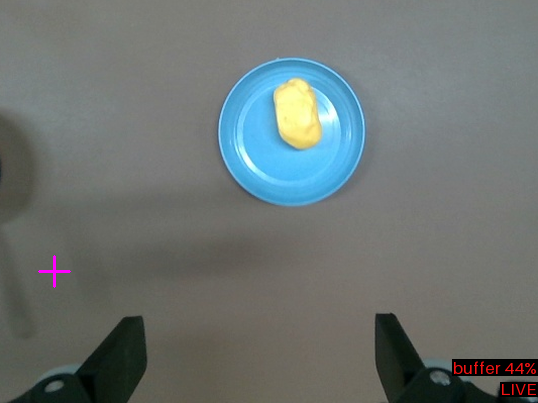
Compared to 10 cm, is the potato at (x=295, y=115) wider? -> no
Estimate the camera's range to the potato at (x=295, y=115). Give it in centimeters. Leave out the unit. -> 50.6
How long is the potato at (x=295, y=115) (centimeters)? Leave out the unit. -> 9.3
